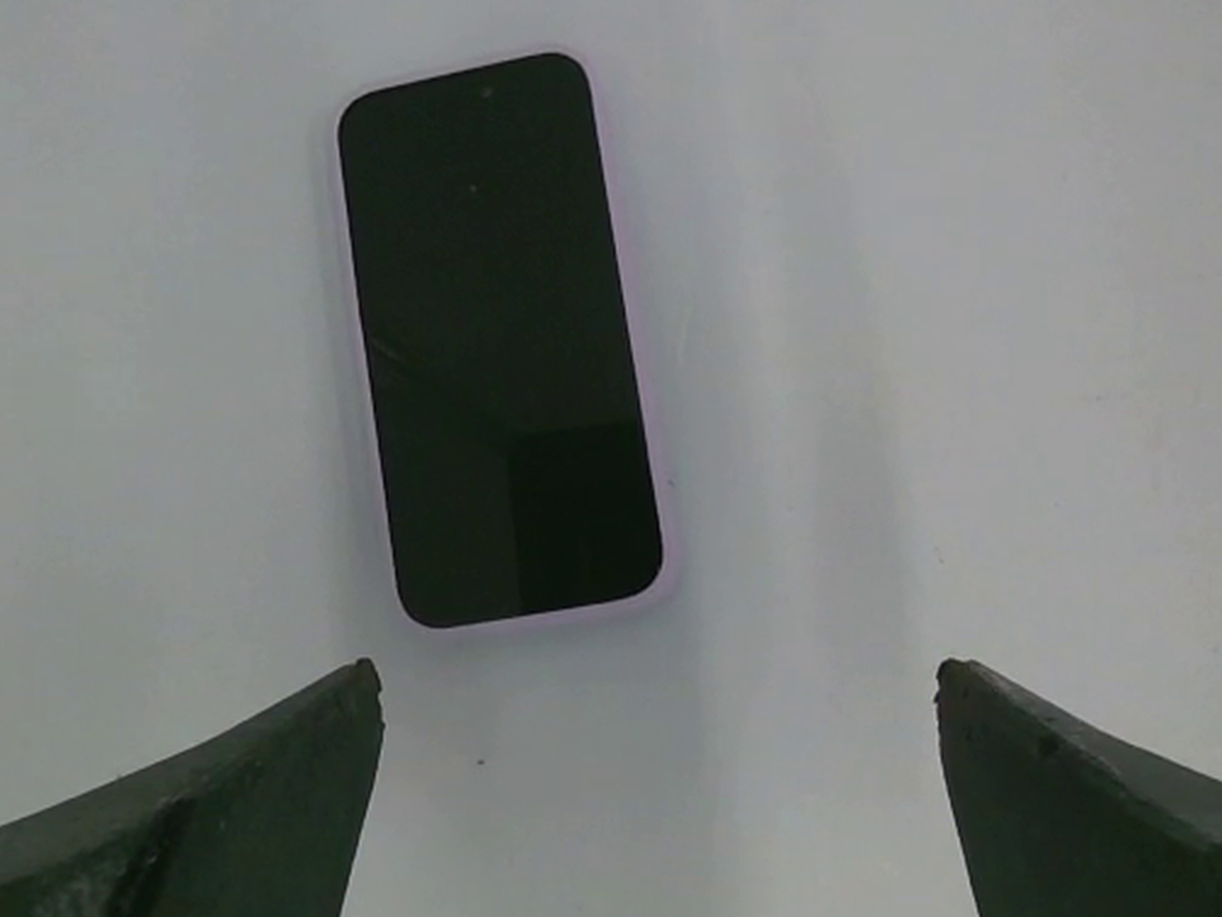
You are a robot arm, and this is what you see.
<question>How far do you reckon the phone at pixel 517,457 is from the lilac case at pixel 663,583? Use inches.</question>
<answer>Approx. 1.9 in</answer>
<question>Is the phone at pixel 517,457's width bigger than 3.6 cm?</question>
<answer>Yes</answer>
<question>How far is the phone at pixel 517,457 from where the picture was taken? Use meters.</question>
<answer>Approx. 0.243 m</answer>
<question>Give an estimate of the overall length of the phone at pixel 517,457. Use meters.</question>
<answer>Approx. 0.147 m</answer>
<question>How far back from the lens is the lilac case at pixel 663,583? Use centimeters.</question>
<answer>Approx. 24.4 cm</answer>
